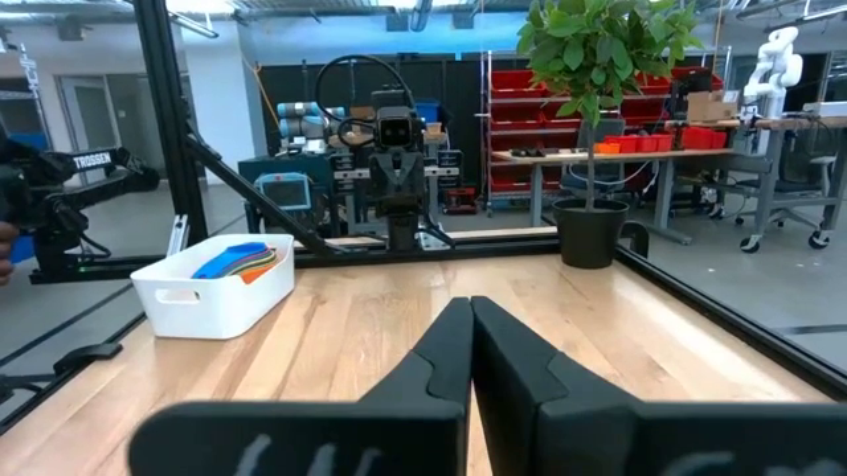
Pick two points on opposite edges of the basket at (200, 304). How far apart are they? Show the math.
Actual span ≈ 19.9 cm
Edge pixels: (131, 282), (292, 288)
Span in the image = sqrt((292 - 131)^2 + (288 - 282)^2) = 161 px
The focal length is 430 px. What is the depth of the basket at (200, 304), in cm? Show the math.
Depth = focal length * actual span / span in the image = 430 * 19.9 / 161 = 53.1 cm
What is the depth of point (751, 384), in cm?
38.7
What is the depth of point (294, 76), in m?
4.396
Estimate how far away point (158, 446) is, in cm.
3.6
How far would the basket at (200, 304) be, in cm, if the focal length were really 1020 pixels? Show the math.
Depth = focal length * actual span / span in the image = 1020 * 19.9 / 161 = 126.1 cm
